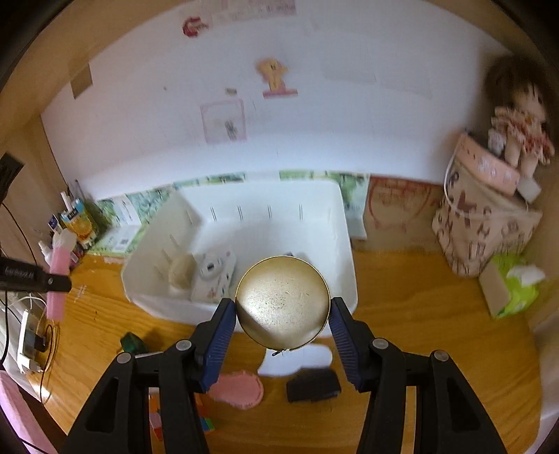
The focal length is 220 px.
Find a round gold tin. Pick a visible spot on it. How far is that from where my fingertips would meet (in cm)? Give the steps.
Where the fingertips would meet: pixel (284, 306), depth ≈ 12.9 cm
Round gold tin: pixel (282, 302), depth ≈ 11.3 cm
Forward = object depth - fingertip depth = 11.3 - 12.9 = -1.6 cm
Right of the fingertips ≈ -0.1 cm
Down from the fingertips ≈ -0.7 cm
Straight-line distance = √(forward² + right² + down²) = √((-1.6)² + (-0.1)² + (-0.7)²) = 1.7 cm
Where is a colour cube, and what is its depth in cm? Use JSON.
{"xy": [206, 423], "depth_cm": 17.3}
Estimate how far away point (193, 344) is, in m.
0.076
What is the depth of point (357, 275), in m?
0.320
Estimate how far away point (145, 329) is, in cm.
27.6
